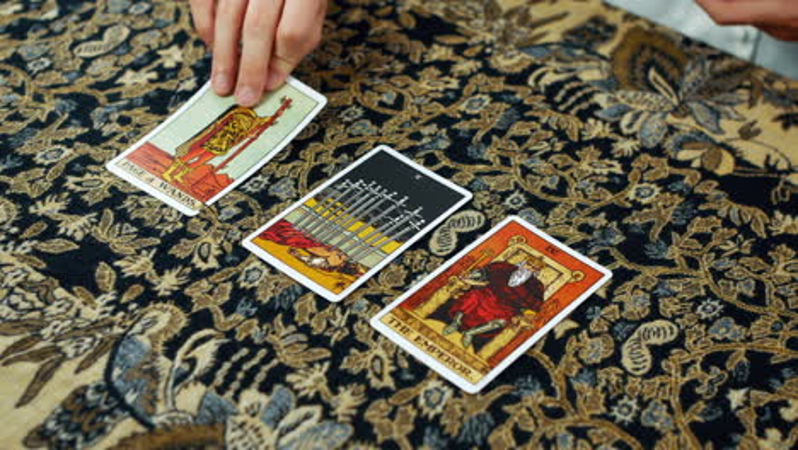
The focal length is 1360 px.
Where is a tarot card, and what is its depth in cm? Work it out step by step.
Position in the image: (490, 302)
Opposite edges: (403, 346), (584, 256)
Apparent size = sqrt((584 - 403)^2 + (346 - 256)^2) = 202 px
Physical size: about 9.8 cm
Distance = focal length * physical size / apparent size = 1360 * 9.8 / 202 = 66.0 cm
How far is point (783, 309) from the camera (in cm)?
66.5
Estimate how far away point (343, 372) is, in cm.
63.7
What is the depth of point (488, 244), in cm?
68.9
